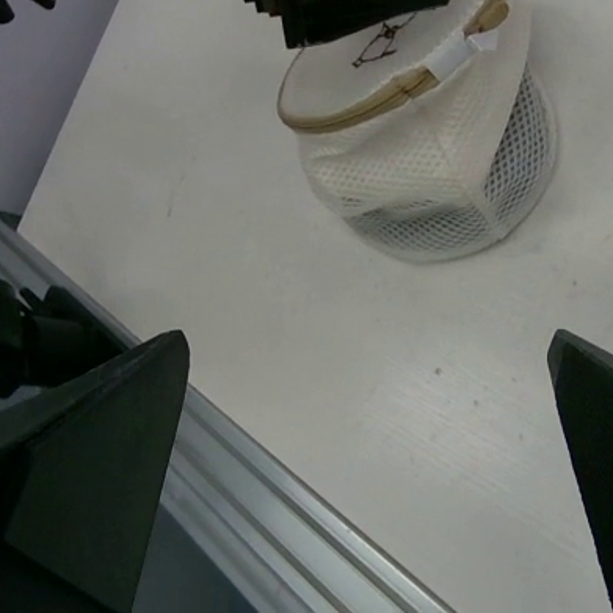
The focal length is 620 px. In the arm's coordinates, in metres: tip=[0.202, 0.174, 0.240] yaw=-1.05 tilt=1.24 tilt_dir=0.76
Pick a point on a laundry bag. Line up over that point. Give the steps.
Laundry bag: pixel (428, 159)
Where the gripper would land: (610, 378)
Error right in the picture ≈ -0.060 m
Error up in the picture ≈ 0.112 m
Picture right, in the arm's axes = (cos(yaw), sin(yaw)) = (cos(-1.05), sin(-1.05)) = (0.498, -0.867)
Picture up, in the arm's axes = (-sin(yaw), cos(yaw)) = (0.867, 0.498)
Move = error right * picture right + error up * picture up = -0.060 * (0.498, -0.867) + 0.112 * (0.867, 0.498) = (0.067, 0.108) m
New position = tip + move = (0.202, 0.174) + (0.067, 0.108) = (0.269, 0.282) m
Length of the move = sqrt(0.067^2 + 0.108^2) = 0.127 m
Lined up before the move (within 0.02 m)? 0.127 >= 0.02, so no
